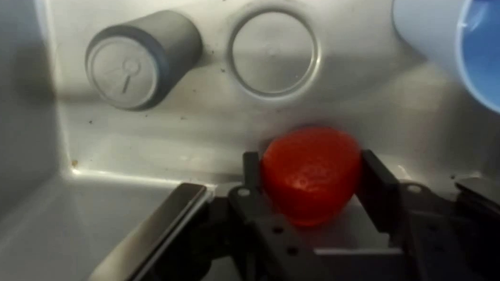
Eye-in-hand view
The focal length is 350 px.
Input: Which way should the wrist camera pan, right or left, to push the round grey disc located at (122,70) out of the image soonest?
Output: Right
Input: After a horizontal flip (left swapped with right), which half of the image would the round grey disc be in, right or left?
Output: Right
